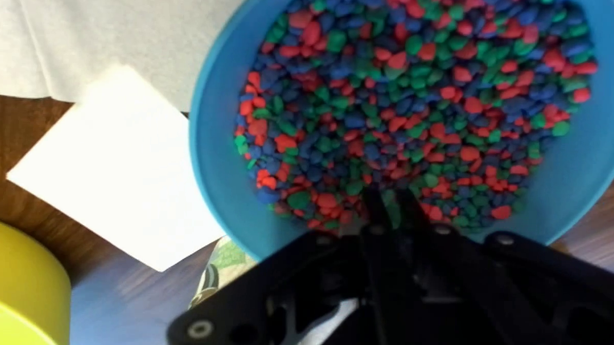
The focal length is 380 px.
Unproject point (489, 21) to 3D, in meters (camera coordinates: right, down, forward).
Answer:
(0.066, -0.054, 0.134)

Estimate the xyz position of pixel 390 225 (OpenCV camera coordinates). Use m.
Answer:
(0.029, 0.019, 0.132)

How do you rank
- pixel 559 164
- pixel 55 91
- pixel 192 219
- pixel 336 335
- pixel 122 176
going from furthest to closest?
1. pixel 192 219
2. pixel 122 176
3. pixel 55 91
4. pixel 559 164
5. pixel 336 335

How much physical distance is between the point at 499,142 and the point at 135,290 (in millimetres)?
293

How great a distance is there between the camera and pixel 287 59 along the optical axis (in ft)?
0.51

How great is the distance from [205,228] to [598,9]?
24.1 cm

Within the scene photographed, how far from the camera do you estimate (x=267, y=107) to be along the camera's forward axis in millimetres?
172

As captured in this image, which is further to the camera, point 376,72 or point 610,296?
point 376,72

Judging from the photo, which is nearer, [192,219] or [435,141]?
[435,141]

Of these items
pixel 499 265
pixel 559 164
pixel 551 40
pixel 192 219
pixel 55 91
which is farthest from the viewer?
pixel 192 219

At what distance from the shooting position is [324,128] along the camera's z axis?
0.18 m

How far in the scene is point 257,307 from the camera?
0.298 ft

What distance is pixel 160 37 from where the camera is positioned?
0.19 m

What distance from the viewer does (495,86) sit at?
0.529 ft

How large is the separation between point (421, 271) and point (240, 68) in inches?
4.02

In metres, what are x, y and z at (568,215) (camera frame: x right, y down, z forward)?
(0.121, 0.020, 0.170)

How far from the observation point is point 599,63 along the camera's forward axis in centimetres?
13.7

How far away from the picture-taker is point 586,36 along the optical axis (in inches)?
5.19

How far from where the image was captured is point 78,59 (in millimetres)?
194

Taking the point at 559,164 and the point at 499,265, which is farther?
the point at 559,164

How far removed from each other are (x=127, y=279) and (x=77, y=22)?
0.20 meters

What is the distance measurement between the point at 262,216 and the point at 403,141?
80 mm

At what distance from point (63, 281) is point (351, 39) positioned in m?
0.27
